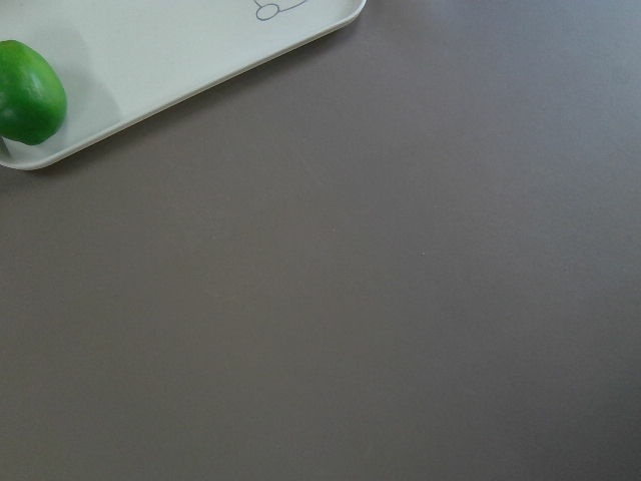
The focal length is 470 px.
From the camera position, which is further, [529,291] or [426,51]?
[426,51]

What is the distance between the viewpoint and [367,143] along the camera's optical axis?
0.351 m

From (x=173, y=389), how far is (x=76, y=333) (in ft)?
0.247

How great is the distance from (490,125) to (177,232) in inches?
9.79

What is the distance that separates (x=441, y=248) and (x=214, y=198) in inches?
6.60

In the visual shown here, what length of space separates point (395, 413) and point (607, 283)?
18.5cm

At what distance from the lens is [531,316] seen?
33.5 cm

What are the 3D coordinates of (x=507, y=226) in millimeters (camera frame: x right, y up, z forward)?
(139, 12, 347)

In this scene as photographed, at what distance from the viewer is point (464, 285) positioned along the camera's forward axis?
33.6cm

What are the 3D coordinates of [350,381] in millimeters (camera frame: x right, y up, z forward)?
(20, -94, 318)

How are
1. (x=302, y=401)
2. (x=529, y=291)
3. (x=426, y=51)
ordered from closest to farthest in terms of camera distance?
(x=302, y=401) < (x=529, y=291) < (x=426, y=51)

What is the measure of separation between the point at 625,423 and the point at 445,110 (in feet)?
0.854

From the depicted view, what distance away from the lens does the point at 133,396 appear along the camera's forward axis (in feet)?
1.006

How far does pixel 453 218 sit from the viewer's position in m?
0.345

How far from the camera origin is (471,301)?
334mm

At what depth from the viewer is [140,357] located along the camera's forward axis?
31.1 centimetres

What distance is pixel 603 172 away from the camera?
1.182ft

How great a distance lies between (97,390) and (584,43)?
0.453 m

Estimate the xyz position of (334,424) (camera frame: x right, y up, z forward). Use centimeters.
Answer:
(0.9, -12.1, 31.2)

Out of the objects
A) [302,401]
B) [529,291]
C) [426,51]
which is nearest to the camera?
[302,401]

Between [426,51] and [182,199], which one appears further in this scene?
[426,51]

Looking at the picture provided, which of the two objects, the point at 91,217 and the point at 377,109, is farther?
the point at 377,109

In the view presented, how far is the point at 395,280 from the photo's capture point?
33.3 cm
